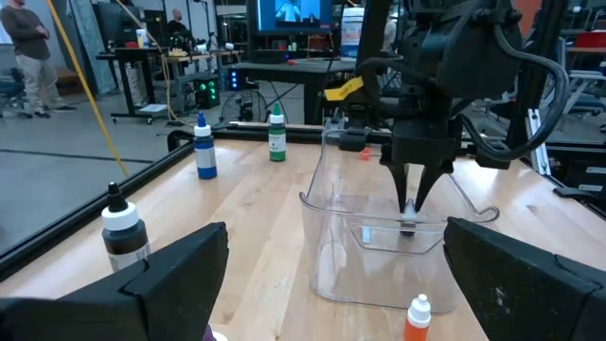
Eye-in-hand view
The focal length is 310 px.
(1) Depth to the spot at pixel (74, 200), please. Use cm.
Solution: 208.2 centimeters.
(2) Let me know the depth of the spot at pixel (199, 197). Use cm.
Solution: 48.5 centimeters.
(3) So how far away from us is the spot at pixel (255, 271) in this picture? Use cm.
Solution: 33.1 centimeters.
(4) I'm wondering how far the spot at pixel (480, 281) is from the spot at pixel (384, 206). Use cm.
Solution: 37.9 centimeters.
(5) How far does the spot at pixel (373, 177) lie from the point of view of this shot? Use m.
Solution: 0.485 meters.
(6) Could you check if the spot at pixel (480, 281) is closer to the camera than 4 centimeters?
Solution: No.
